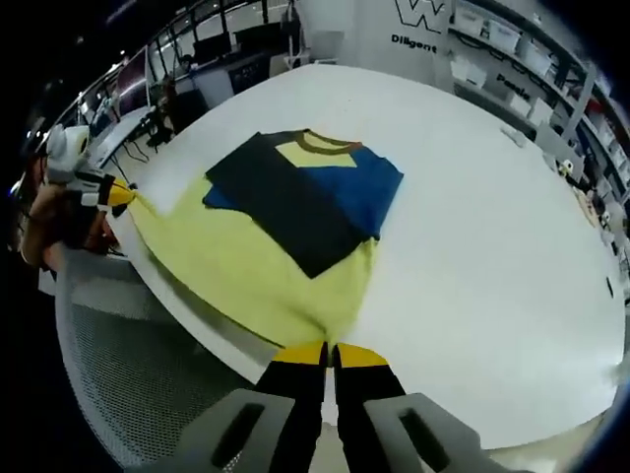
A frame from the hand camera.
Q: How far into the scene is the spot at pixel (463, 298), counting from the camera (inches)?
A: It's roughly 9.0 in from the lens.
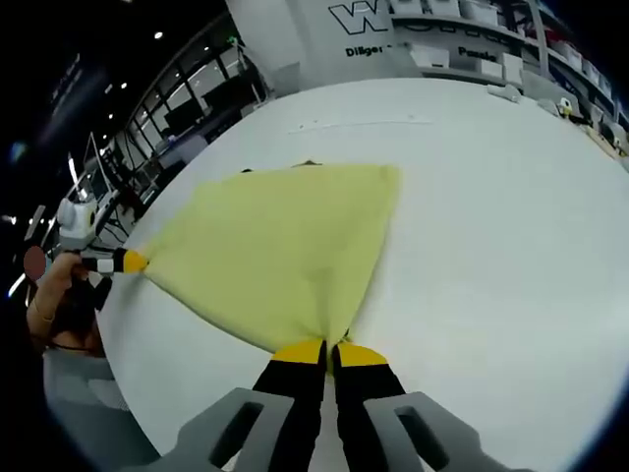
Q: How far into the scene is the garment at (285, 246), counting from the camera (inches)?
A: It's roughly 6.9 in from the lens.
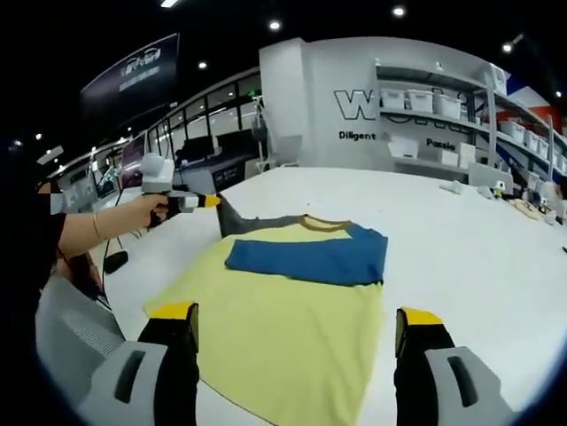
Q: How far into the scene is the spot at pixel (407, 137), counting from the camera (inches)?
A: It's roughly 80.4 in from the lens.
